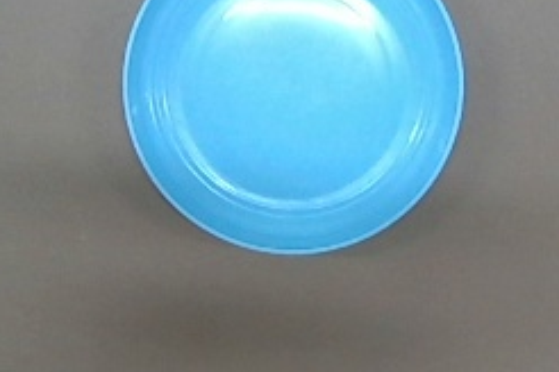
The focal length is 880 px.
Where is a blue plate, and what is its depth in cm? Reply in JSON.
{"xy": [294, 87], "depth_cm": 53.0}
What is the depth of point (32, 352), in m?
0.560
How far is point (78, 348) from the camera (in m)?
0.560
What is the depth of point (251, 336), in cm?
56.2
